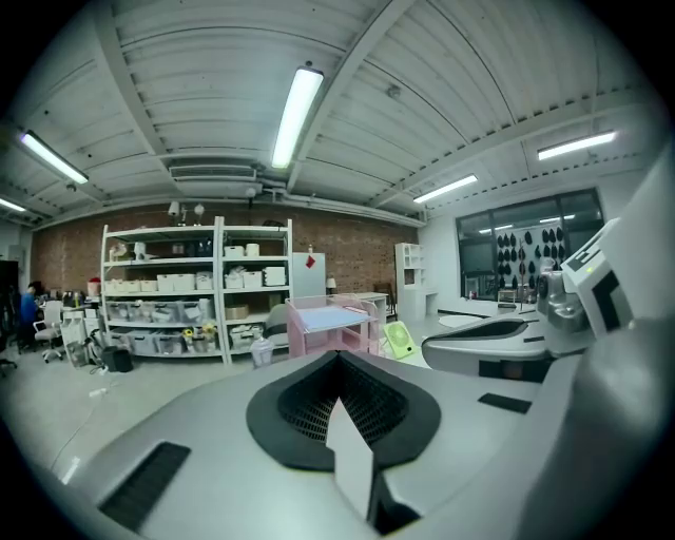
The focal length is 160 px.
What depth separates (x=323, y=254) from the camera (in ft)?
8.247

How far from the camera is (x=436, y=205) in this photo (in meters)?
3.599

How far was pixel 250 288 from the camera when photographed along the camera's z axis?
2011mm

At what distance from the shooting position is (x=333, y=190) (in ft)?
10.053

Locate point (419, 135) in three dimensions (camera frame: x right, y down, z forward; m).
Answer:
(1.073, -1.780, 1.527)

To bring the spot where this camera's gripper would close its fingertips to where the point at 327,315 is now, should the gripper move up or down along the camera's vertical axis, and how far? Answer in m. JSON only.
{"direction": "down", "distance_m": 0.089}

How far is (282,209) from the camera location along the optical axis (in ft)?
9.328

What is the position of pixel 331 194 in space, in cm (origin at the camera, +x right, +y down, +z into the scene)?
(-8.5, -172.1, 324.6)

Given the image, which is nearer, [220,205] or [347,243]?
[220,205]

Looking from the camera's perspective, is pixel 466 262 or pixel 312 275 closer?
pixel 312 275

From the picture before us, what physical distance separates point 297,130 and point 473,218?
4.243 meters

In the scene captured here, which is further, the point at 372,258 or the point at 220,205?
the point at 372,258

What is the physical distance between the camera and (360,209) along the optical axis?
123.31 inches

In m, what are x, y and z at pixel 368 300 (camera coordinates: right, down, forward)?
(0.612, 0.488, 2.906)

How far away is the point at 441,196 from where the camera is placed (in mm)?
3121

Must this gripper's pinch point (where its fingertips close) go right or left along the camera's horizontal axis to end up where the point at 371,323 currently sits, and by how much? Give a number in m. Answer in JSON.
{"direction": "right", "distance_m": 0.104}

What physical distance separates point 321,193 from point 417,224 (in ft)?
8.763

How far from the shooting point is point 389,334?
0.689 m

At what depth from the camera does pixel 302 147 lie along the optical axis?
160.9 centimetres

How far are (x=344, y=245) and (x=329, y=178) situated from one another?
1.370m

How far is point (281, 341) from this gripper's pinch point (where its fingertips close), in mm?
2003

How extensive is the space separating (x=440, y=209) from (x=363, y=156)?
2.958 metres

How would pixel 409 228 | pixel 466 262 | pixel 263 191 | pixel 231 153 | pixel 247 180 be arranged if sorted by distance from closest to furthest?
pixel 231 153, pixel 247 180, pixel 263 191, pixel 466 262, pixel 409 228

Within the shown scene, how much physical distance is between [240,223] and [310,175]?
1479mm

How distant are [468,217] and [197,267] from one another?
5.782m

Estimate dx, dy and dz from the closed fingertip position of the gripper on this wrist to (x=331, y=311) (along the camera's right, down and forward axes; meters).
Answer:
(-0.023, 0.091, 0.488)

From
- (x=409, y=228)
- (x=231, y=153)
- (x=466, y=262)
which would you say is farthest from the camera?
(x=409, y=228)
